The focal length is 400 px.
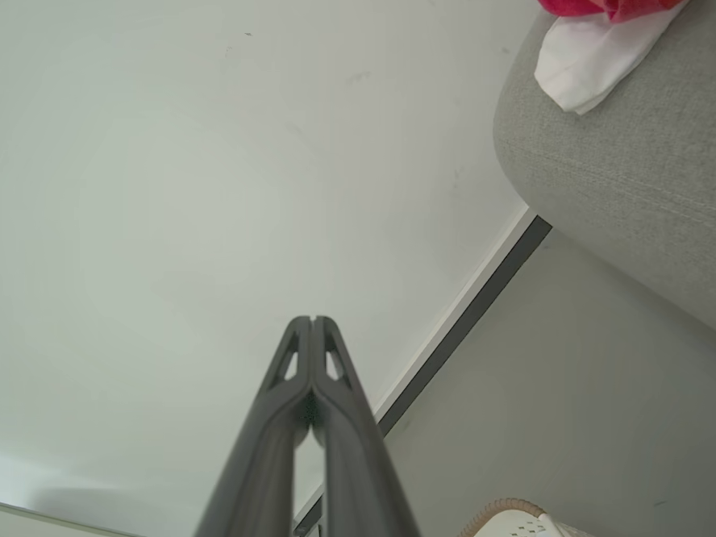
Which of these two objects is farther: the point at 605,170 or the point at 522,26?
the point at 522,26

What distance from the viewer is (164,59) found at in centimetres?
54.2

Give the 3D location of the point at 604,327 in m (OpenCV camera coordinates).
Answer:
(0.349, 0.085, 0.582)

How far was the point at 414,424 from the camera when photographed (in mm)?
865

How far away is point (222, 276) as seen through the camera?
0.687 m

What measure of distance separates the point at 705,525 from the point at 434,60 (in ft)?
2.098

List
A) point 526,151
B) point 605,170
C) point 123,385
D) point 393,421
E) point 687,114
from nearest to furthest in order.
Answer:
point 687,114
point 605,170
point 526,151
point 123,385
point 393,421

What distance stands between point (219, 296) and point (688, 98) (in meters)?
0.659

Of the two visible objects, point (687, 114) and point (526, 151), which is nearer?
point (687, 114)

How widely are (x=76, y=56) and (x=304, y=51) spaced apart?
31.7 cm

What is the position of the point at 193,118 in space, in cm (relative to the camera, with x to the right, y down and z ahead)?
(-24.3, -22.3, 57.8)

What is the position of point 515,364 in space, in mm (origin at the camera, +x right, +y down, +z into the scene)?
(271, 167, 696)

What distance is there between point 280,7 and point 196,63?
13.7 centimetres

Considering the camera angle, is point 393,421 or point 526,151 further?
point 393,421

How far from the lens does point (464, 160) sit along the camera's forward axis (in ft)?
2.172

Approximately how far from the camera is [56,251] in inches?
24.59

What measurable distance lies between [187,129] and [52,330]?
472mm

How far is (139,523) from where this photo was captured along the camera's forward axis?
0.932 m

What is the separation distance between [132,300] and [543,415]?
720mm

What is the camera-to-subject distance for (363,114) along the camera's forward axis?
2.006ft

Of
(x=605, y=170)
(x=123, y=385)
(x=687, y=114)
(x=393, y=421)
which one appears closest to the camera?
(x=687, y=114)

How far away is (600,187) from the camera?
0.892 ft

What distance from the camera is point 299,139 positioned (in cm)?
61.3
